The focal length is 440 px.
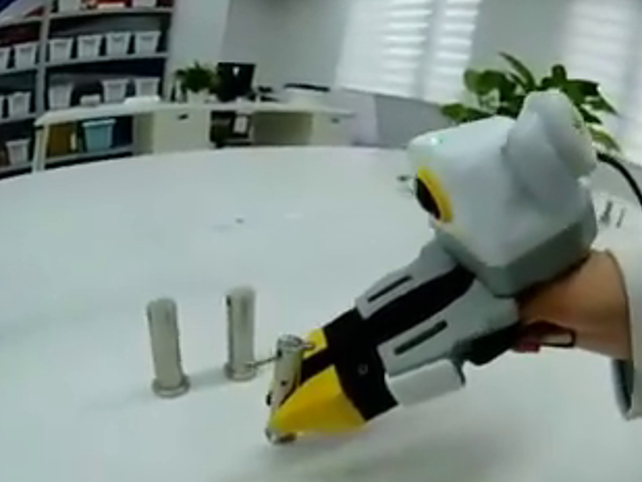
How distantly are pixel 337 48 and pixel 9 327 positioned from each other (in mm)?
4443

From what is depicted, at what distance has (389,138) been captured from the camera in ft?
5.081

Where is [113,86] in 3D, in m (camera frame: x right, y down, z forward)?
(-2.342, -1.859, 4.423)

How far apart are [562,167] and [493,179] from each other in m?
0.028

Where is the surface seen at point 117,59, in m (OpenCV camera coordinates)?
(-2.295, -2.164, 4.345)

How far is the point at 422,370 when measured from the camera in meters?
0.179

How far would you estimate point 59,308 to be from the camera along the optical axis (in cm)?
36.2

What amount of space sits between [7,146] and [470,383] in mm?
5195

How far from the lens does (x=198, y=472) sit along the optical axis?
0.216 m

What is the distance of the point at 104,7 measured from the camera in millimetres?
4003

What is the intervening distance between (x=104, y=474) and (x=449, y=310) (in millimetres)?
209

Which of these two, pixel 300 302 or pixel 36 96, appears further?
pixel 36 96

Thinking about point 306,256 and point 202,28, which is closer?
point 306,256

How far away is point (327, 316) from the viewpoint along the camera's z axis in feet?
1.285

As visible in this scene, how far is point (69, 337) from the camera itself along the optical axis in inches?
12.74

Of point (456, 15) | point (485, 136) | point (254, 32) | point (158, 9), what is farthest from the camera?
point (254, 32)

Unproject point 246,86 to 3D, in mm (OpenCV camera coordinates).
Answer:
(-666, -1385, 3706)

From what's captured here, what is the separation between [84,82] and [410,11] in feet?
11.242

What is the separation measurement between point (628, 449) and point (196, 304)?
1.280 feet

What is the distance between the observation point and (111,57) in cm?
429.5

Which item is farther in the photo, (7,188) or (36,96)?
(36,96)

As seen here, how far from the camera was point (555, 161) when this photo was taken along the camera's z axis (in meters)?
0.149

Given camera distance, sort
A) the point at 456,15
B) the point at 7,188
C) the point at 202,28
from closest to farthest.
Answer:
the point at 7,188 < the point at 456,15 < the point at 202,28
